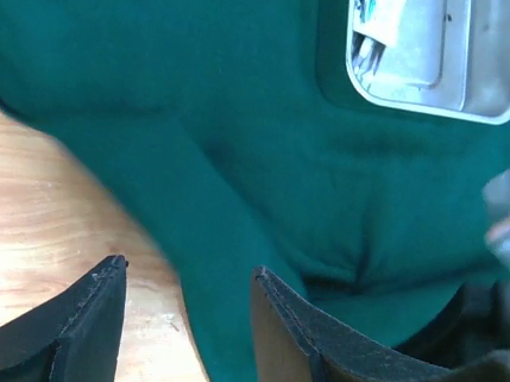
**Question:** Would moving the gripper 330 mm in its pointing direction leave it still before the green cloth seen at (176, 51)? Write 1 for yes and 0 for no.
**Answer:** 0

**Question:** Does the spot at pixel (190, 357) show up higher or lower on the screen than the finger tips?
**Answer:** lower

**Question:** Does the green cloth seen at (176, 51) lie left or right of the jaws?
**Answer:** left

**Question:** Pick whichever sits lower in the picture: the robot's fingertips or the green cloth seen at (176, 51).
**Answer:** the robot's fingertips

